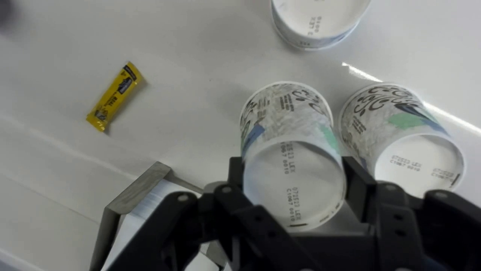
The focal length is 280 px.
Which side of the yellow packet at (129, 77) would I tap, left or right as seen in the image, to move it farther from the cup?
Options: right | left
right
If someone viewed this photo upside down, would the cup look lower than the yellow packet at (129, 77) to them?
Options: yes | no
no
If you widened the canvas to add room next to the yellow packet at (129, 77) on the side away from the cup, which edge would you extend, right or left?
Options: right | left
left
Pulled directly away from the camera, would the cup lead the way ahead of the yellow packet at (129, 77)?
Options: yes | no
no
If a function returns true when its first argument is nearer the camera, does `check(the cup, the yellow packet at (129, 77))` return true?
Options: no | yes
yes
